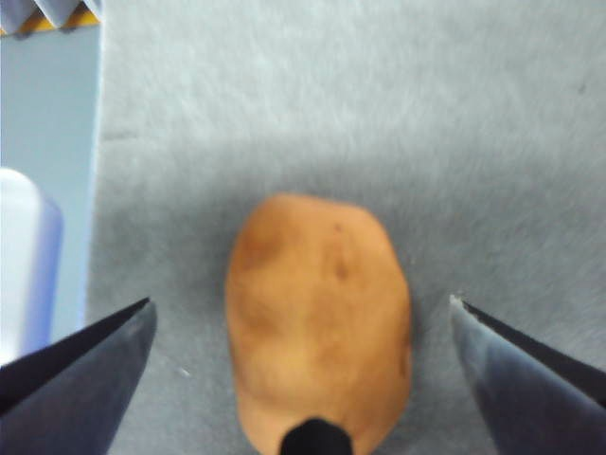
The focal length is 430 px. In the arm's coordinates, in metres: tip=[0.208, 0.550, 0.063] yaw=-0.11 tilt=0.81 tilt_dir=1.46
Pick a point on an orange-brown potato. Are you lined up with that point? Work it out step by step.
Orange-brown potato: pixel (312, 275)
Where the gripper would land if lowered straight down: (310, 308)
Error right in the image: about 0.001 m
Error up in the image: about 0.004 m
Image right, in the arm's axes = (cos(yaw), sin(yaw)) = (cos(-0.11), sin(-0.11)) = (0.994, -0.110)
Image up, in the arm's axes = (-sin(yaw), cos(yaw)) = (0.110, 0.994)
Move = error right * image right + error up * image up = 0.001 * (0.994, -0.110) + 0.004 * (0.110, 0.994) = (0.001, 0.004) m
Target = tip + move = (0.208, 0.550) + (0.001, 0.004) = (0.209, 0.554) m
Length of the move = sqrt(0.001^2 + 0.004^2) = 0.004 m
Lined up (within 0.02 m)? 0.004 < 0.02, so yes
